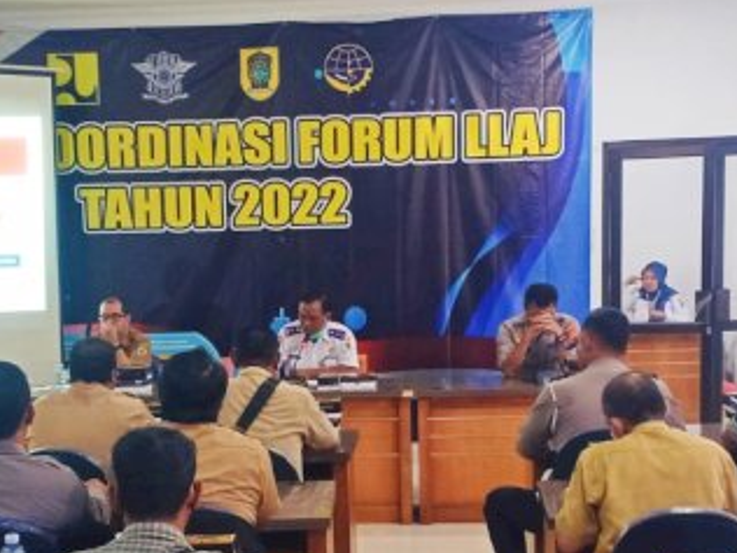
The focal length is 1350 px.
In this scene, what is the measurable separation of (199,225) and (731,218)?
11.5ft

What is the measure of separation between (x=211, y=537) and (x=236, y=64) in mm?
6098

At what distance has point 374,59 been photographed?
8924mm

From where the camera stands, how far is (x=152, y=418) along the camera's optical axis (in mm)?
5343

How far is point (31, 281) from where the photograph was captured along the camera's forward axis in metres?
7.95

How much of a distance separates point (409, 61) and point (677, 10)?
172cm

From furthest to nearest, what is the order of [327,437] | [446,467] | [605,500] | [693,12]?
[693,12] → [446,467] → [327,437] → [605,500]

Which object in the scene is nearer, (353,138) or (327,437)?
(327,437)

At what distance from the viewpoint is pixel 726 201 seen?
894 centimetres

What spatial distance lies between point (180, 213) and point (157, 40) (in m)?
1.12

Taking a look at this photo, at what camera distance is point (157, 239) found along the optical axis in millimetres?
9031

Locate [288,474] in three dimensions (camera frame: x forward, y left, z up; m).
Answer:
(4.71, 0.28, -0.70)

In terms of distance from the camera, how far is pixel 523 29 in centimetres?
885

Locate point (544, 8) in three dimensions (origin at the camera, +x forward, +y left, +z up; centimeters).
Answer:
(883, -111, 168)

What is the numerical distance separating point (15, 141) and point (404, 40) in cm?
259

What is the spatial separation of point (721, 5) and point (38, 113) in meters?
4.29

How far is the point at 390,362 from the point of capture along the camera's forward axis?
8.92 m

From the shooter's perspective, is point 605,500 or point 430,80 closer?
point 605,500

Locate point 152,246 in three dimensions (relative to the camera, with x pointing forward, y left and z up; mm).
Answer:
(9026, 1435, 196)

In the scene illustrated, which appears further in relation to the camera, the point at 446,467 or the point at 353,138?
the point at 353,138

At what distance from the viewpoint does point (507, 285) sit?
888 centimetres

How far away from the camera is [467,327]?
8917 millimetres

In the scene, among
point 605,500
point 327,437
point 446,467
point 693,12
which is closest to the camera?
point 605,500
